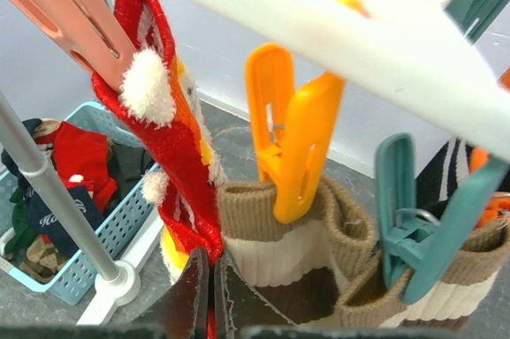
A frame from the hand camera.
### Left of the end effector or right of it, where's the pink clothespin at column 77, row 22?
Left.

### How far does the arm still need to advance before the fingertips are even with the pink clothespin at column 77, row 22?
Around 1.0 centimetres.

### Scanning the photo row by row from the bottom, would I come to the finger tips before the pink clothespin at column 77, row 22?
Yes.

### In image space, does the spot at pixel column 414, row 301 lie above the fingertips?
No.

